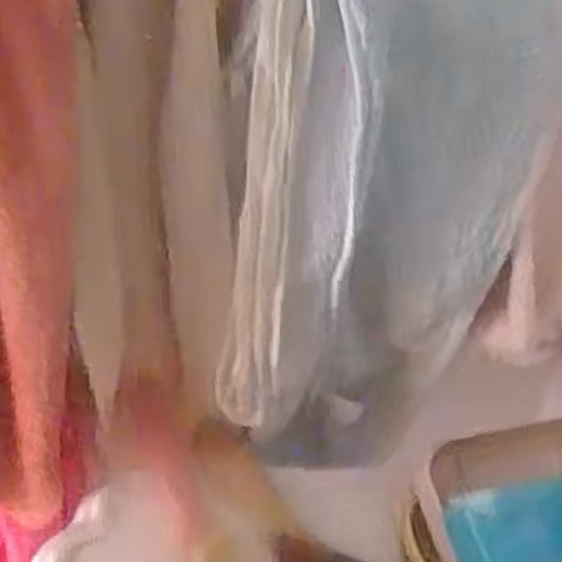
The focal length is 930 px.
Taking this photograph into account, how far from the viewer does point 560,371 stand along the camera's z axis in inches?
24.08

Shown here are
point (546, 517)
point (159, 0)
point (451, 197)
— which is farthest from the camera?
point (546, 517)

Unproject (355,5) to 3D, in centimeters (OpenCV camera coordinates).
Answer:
(3.1, -11.4, 37.9)

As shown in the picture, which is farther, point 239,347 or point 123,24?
point 239,347

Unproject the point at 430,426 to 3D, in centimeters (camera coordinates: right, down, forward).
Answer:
(9.9, 9.6, 63.8)

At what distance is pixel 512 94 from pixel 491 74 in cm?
2.1

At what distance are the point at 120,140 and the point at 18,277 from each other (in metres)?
0.105

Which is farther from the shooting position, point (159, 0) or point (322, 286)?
point (322, 286)

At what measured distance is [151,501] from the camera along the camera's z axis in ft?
1.872

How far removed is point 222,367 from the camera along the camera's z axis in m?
0.561

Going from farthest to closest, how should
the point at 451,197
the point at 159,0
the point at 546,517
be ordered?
1. the point at 546,517
2. the point at 451,197
3. the point at 159,0

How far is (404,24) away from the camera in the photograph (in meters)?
0.404

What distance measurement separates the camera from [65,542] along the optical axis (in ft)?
1.839

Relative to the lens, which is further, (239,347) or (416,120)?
(239,347)

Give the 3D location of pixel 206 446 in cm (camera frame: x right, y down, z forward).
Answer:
(-4.9, 10.7, 61.8)

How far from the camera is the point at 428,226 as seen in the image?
0.493m

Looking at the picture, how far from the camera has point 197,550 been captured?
1.753 feet

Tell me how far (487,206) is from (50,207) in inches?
8.91

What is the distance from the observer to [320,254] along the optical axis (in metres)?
0.492

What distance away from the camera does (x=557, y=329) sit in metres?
0.575

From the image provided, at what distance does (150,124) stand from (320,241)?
0.120 meters

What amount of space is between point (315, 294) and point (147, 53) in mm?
156

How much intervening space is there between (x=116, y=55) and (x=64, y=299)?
132 mm
